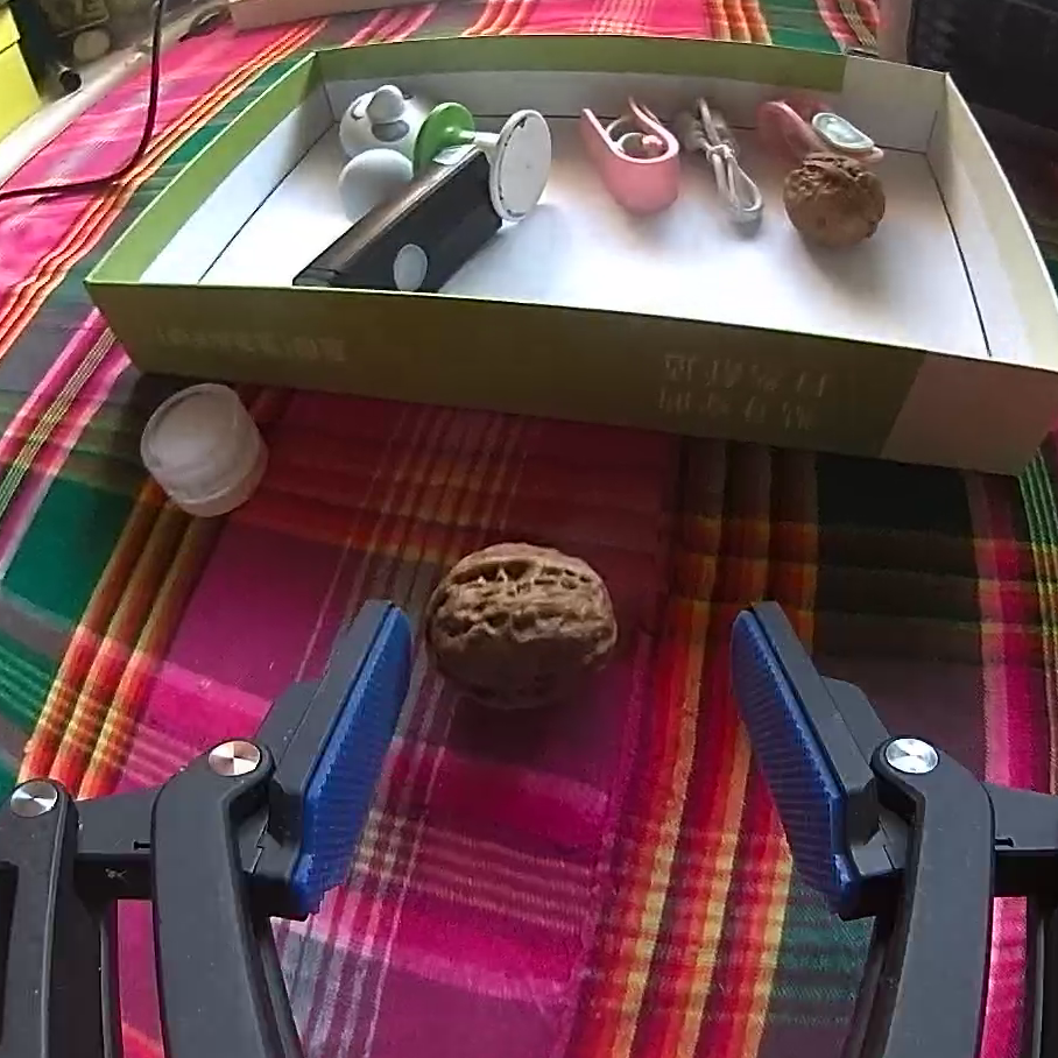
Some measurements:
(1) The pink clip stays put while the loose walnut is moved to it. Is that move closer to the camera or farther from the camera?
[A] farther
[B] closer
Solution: [A]
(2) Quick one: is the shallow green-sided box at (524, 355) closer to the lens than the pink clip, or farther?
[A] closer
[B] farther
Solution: [A]
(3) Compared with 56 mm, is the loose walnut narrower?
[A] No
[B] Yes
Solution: [B]
